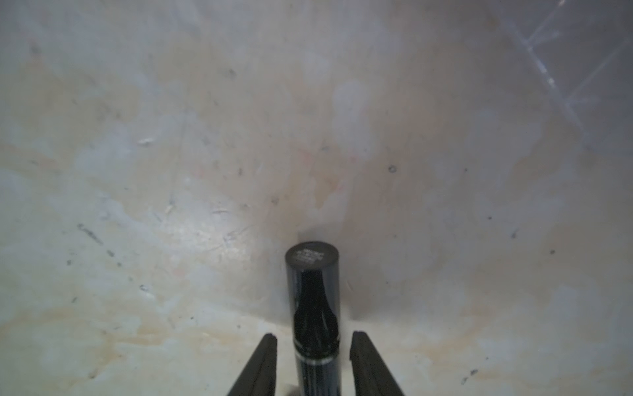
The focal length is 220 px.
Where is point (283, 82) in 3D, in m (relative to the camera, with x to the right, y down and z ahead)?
(-0.010, -0.040, 0.073)

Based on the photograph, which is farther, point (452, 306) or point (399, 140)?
point (452, 306)

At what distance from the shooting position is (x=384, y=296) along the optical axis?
10.2 centimetres

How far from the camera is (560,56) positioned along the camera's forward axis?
0.237 feet

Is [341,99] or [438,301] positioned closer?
[341,99]

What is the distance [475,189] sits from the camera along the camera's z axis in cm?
8.6

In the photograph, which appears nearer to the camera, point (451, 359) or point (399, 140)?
point (399, 140)

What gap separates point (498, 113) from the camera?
0.255 ft

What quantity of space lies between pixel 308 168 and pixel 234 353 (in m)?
0.094

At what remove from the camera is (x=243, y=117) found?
0.076 meters

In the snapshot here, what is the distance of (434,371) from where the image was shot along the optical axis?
0.119 m

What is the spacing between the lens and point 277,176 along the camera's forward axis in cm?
8.3

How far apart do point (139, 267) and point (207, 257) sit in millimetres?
30

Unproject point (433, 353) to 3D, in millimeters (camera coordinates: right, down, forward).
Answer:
(62, 68, 114)

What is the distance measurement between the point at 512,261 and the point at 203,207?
0.133m

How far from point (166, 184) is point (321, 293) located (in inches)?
2.72

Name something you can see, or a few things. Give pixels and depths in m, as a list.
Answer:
- black lipstick (313, 301): 0.079 m

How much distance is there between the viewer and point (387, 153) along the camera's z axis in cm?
8.1
